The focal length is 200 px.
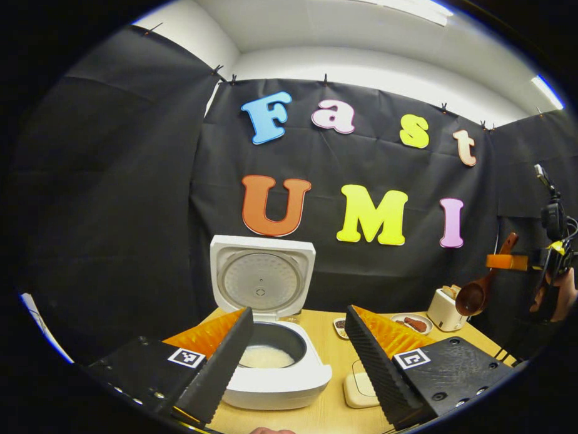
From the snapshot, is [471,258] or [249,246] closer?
[249,246]

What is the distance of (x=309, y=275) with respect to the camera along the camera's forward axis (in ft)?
1.384

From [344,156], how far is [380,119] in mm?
312

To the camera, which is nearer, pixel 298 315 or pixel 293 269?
pixel 293 269

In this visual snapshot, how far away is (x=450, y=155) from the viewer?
751mm

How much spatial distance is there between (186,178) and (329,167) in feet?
2.138

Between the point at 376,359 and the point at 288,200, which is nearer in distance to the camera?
the point at 376,359

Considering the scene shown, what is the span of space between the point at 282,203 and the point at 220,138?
486mm

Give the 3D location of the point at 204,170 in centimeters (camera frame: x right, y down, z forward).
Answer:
(-40.7, -25.3, 87.0)

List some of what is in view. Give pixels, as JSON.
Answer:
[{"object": "rice cooker", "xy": [277, 371]}]

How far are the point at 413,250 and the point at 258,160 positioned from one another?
34.19 inches

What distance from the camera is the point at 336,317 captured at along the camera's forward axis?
65.2 centimetres

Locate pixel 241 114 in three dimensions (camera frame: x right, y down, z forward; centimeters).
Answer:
(-25.3, -59.4, 87.9)

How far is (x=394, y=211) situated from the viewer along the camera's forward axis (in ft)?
2.678

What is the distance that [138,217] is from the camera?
0.597m

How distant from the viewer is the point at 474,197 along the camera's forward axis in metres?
0.704

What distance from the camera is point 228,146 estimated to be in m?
0.879

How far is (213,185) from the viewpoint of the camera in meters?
0.874
